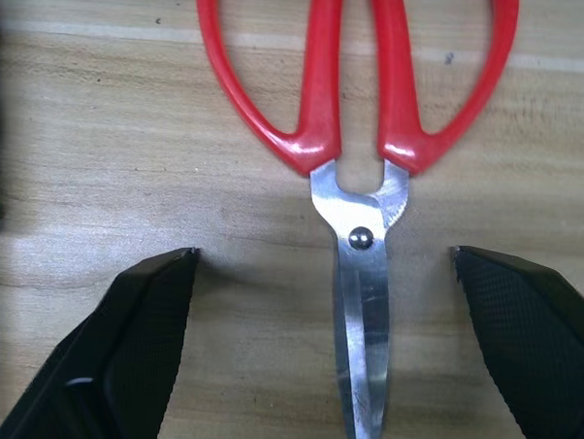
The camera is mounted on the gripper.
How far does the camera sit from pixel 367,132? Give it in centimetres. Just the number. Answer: 10.7
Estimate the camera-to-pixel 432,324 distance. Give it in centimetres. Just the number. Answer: 10.2
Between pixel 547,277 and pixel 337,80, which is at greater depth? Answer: pixel 337,80
